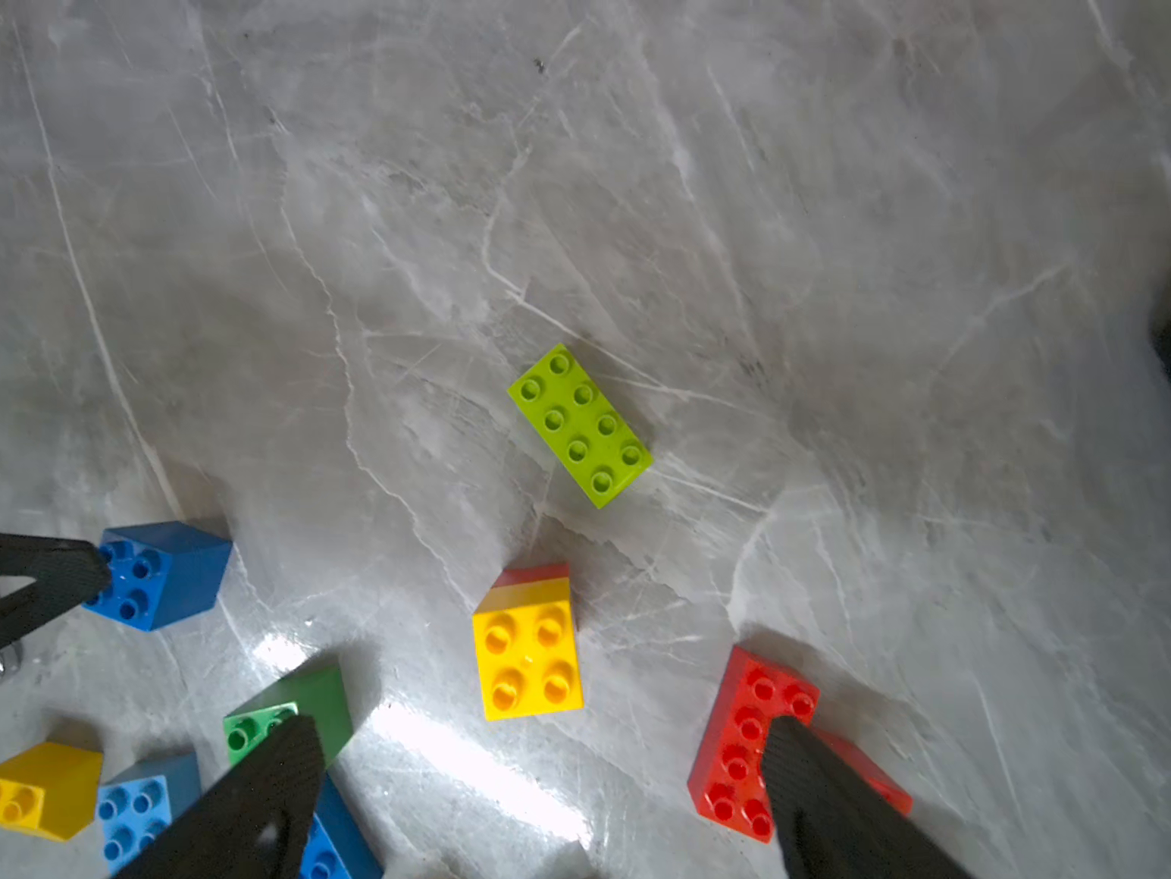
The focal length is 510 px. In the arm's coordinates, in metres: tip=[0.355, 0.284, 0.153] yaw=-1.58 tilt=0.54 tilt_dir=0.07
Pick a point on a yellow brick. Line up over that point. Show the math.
Yellow brick: at (524, 617)
Going straight down, the gripper lands at: (551, 644)
Offset right in the picture ≈ -0.009 m
Offset up in the picture ≈ 0.007 m
Picture right, in the arm's axes = (cos(yaw), sin(yaw)) = (cos(-1.58), sin(-1.58)) = (-0.009, -1.000)
Picture up, in the arm's axes = (-sin(yaw), cos(yaw)) = (1.000, -0.009)
Move = offset right · picture right + offset up · picture up = -0.009 · (-0.009, -1.000) + 0.007 · (1.000, -0.009) = (0.007, 0.009) m
Goal = tip + move = (0.355, 0.284) + (0.007, 0.009) = (0.362, 0.293) m
Distance to move = √(0.007² + 0.009²) = 0.011 m
Lined up to begin with (within 0.02 m)? 0.011 < 0.02, so yes
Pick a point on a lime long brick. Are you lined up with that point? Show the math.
Lime long brick: at (559, 400)
Going straight down, the gripper lands at: (551, 644)
Offset right in the picture ≈ 0.001 m
Offset up in the picture ≈ 0.080 m
Picture right, in the arm's axes = (cos(yaw), sin(yaw)) = (cos(-1.58), sin(-1.58)) = (-0.009, -1.000)
Picture up, in the arm's axes = (-sin(yaw), cos(yaw)) = (1.000, -0.009)
Move = offset right · picture right + offset up · picture up = 0.001 · (-0.009, -1.000) + 0.080 · (1.000, -0.009) = (0.080, -0.002) m
Goal = tip + move = (0.355, 0.284) + (0.080, -0.002) = (0.435, 0.282) m
Distance to move = √(0.080² + (-0.002)²) = 0.080 m
Lined up (within 0.02 m)? 0.080 ≥ 0.02, so no
